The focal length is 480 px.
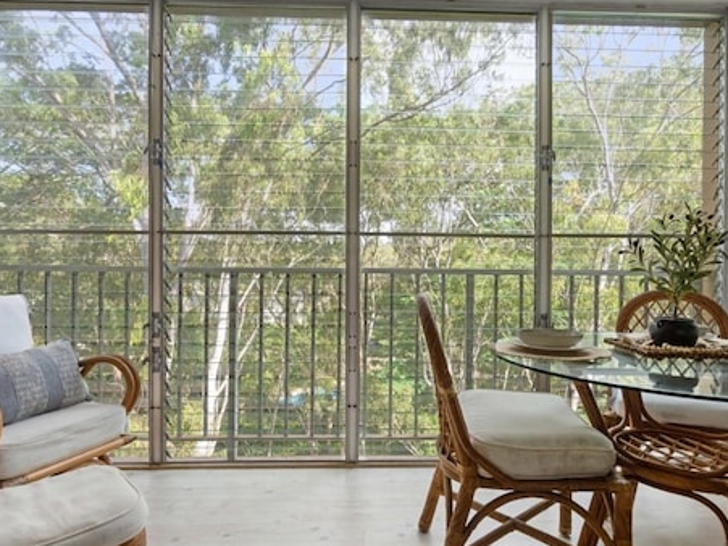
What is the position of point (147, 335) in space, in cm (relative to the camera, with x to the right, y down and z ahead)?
(-110, 32, 254)

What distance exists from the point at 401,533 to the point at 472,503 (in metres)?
0.55

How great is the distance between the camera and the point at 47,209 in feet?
8.49

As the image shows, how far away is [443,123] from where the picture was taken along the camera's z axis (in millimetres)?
2502

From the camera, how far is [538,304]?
2508 millimetres

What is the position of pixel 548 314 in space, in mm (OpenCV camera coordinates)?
(995, 221, 2497)

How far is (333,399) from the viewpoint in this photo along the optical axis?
2629 mm

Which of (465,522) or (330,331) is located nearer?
(465,522)

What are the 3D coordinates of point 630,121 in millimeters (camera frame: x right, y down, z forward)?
(1443, -817, 2467)

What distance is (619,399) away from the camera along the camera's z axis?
1.91 metres

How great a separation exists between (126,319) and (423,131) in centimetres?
189

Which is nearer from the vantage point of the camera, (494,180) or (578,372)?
(578,372)

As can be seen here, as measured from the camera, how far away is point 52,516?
122 centimetres

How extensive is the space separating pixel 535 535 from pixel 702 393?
65cm

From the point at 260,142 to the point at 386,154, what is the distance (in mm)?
661

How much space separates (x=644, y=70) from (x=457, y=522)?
8.07 feet

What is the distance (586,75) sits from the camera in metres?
2.48

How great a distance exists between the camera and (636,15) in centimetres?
246

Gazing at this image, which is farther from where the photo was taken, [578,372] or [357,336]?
[357,336]

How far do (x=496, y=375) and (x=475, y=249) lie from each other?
78cm

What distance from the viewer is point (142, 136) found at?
2550 mm
